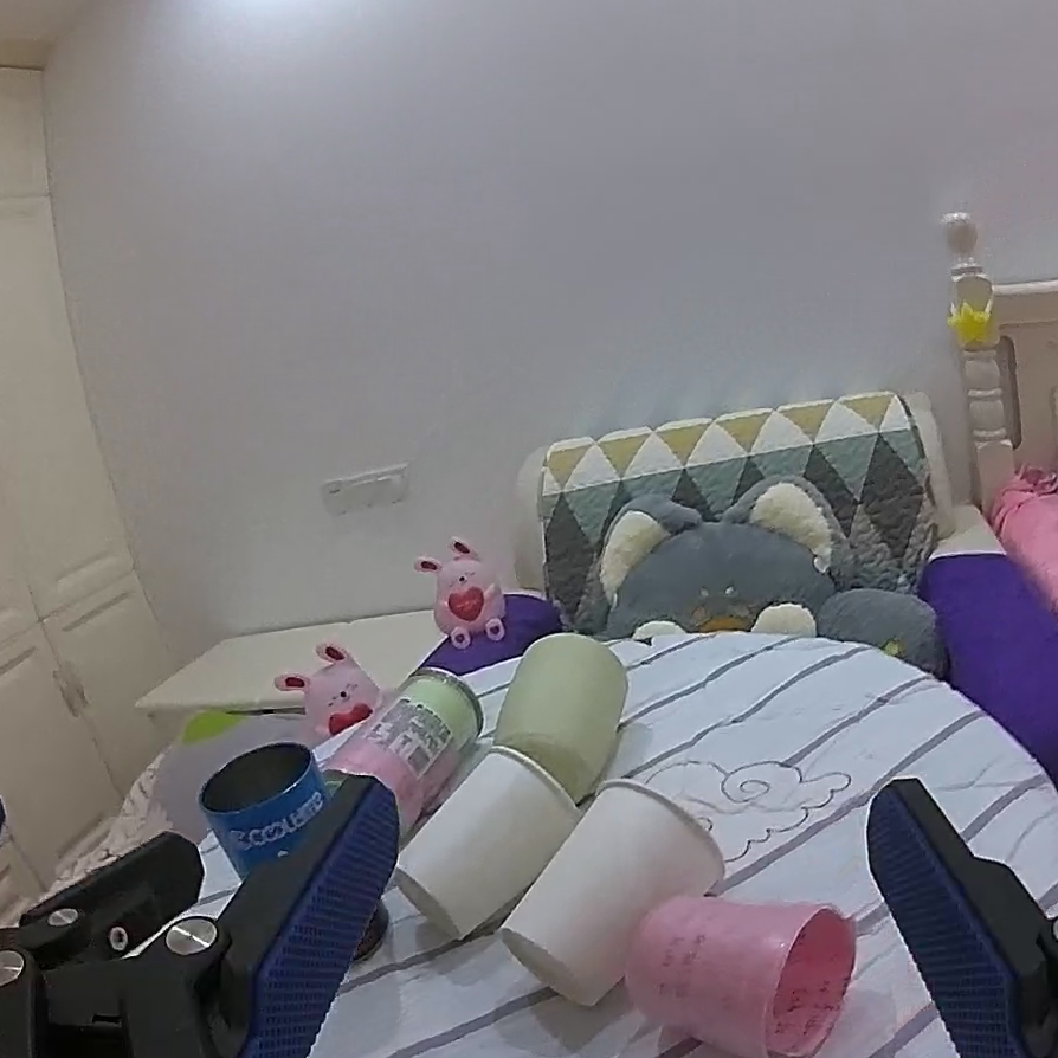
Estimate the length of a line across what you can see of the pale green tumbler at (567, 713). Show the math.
Actual size ~ 7.3 cm
Opposite edges: (508, 690), (617, 733)
Size in pixels = sqrt((617 - 508)**2 + (733 - 690)**2) = 117 px
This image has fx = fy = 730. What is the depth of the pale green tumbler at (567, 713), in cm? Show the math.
Depth = focal length * actual size / size in pixels = 730 * 7.3 / 117 = 45.5 cm
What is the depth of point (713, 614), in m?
1.04
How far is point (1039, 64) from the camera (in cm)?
88.9
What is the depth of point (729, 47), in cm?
102.0
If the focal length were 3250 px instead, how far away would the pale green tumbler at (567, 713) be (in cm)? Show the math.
Depth = focal length * actual size / size in pixels = 3250 * 7.3 / 117 = 202.8 cm
